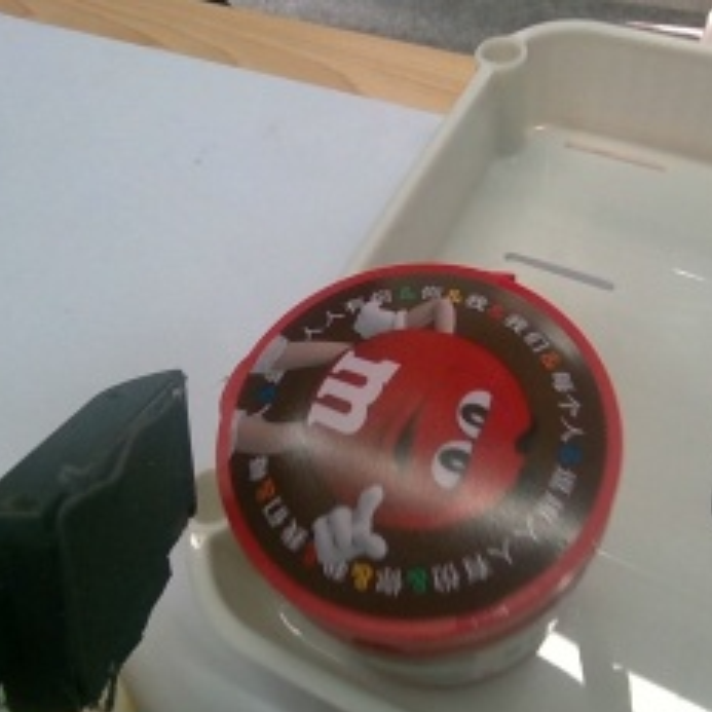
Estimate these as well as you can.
Quick check: width of the round red candy tin?
(A) 0.07 metres
(B) 0.05 metres
Answer:
A
